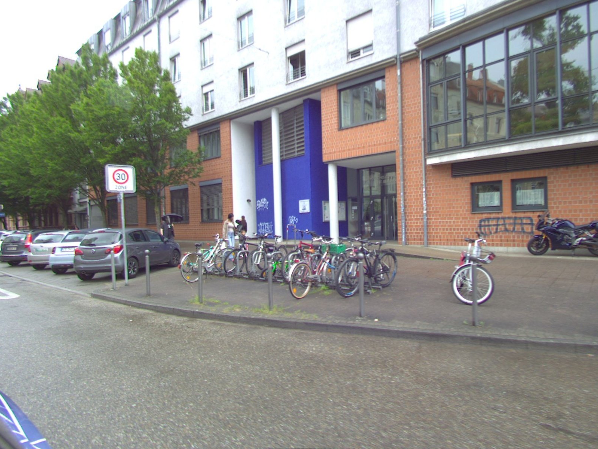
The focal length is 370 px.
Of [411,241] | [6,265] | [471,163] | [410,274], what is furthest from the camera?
[6,265]

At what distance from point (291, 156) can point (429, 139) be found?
767 centimetres

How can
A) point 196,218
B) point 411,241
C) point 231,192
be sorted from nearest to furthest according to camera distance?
1. point 411,241
2. point 231,192
3. point 196,218

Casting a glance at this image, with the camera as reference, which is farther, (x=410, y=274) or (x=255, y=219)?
(x=255, y=219)

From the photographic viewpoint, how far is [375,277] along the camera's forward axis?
7.52 m

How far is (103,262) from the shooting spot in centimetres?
1061

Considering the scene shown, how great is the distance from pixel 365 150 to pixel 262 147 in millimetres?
8130

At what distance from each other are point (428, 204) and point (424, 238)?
1.24 m

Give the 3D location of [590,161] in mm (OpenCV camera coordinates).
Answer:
(8325, -1752, 10531)

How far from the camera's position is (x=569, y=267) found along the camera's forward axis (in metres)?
8.43

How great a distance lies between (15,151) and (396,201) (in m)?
26.3

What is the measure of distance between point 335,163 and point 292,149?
3.38 metres

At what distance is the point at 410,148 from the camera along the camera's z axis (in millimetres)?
14105

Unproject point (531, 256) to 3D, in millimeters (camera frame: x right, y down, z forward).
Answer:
(6531, 857, 10406)

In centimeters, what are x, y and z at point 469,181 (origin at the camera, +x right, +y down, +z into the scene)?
(585, -144, 1275)

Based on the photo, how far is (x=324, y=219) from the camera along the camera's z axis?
60.2 feet

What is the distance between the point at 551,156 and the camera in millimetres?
11152

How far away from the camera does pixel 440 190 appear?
13400 mm

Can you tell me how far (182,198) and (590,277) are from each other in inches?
888

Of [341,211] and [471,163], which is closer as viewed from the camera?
[471,163]

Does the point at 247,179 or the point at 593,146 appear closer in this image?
the point at 593,146

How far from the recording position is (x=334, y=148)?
1646 cm

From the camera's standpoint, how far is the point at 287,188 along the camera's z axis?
1942 centimetres
